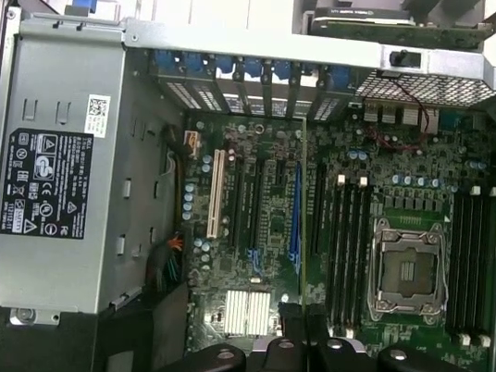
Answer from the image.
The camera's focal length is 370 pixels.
What's the camera's distance to the CPU socket (millimetres)? Roughly is fine. Format: JSON

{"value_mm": 366}

For a two-finger grasp, how wide is the CPU socket (millimetres)? Roughly is fine. Format: JSON

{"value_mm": 76}

Quick one: depth of the green motherboard (millimetres)? Roughly is fine. Format: JSON

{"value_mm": 373}

